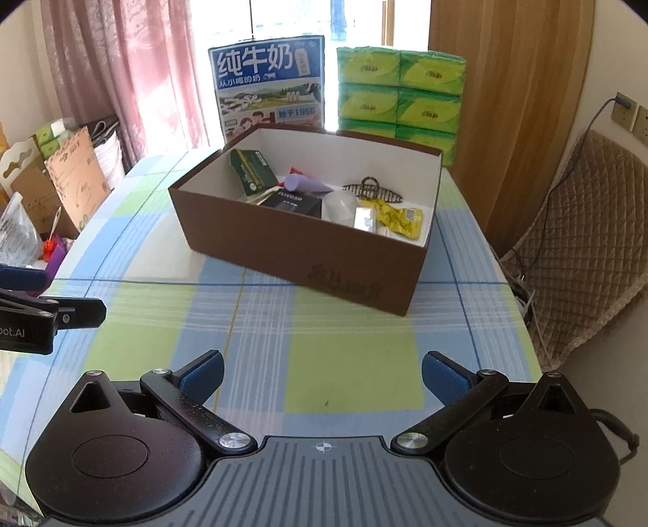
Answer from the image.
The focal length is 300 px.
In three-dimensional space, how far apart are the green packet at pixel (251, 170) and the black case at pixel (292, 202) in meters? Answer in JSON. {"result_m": 0.116}
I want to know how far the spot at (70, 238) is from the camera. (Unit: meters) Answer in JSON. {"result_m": 0.972}
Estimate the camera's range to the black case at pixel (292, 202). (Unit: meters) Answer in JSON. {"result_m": 0.452}
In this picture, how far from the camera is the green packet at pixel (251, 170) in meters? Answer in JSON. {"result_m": 0.496}
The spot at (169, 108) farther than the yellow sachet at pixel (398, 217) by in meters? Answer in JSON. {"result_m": 0.836}
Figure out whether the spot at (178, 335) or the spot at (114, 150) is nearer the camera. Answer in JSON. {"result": "spot at (178, 335)"}
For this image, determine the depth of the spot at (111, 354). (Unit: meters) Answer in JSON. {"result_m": 0.333}
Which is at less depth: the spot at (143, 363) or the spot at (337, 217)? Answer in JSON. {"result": "spot at (143, 363)"}
